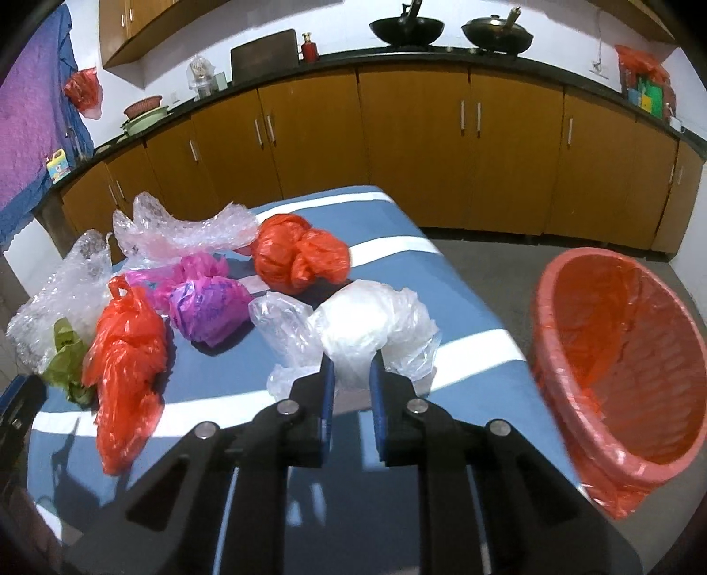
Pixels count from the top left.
Input: please estimate depth for point 555,357
Output: 0.149 m
Input: please estimate depth for point 478,261
Output: 0.992 m
Input: please estimate depth for point 336,95
Output: 0.771 m
Input: please estimate depth for point 467,264
Output: 0.989 m
Input: please estimate depth for point 432,248
Output: 0.265 m
